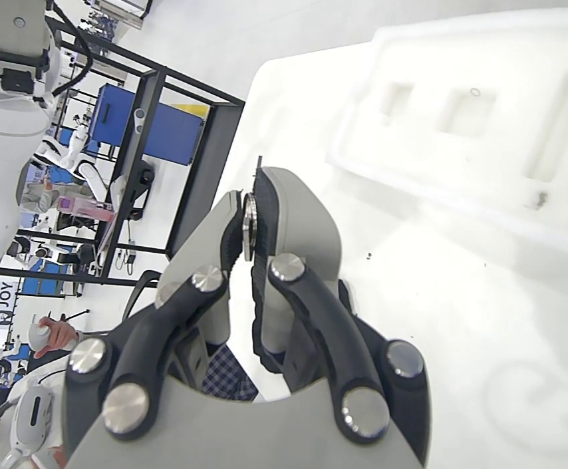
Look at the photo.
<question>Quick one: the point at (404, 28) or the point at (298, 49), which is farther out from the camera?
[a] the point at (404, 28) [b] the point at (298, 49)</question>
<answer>b</answer>
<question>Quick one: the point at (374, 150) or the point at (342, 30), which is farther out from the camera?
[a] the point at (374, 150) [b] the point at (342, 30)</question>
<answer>b</answer>
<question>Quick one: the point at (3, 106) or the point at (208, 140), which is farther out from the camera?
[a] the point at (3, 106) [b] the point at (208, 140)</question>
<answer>b</answer>
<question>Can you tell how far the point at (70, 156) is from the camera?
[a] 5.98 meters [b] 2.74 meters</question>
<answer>b</answer>
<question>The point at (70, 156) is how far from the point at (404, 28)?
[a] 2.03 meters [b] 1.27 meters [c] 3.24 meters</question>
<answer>c</answer>
